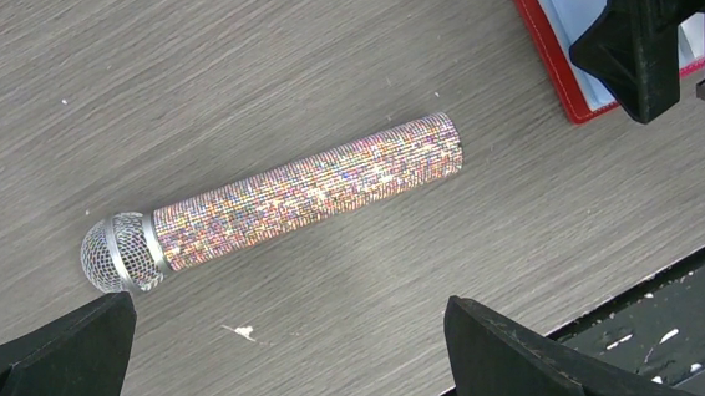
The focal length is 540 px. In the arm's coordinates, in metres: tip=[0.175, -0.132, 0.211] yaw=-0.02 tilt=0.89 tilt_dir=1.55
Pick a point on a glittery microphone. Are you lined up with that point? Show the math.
Glittery microphone: at (137, 247)
Going straight down, the gripper lands at: (290, 274)
Error right in the image ≈ -0.085 m
Error up in the image ≈ 0.017 m
Image right, in the arm's axes = (cos(yaw), sin(yaw)) = (cos(-0.02), sin(-0.02)) = (1.000, -0.020)
Image up, in the arm's axes = (-sin(yaw), cos(yaw)) = (0.020, 1.000)
Move = error right × image right + error up × image up = -0.085 × (1.000, -0.020) + 0.017 × (0.020, 1.000) = (-0.085, 0.019) m
Goal = tip + move = (0.175, -0.132) + (-0.085, 0.019) = (0.090, -0.113) m
Length of the move = √((-0.085)² + 0.019²) = 0.087 m
Lined up (within 0.02 m)? 0.087 ≥ 0.02, so no
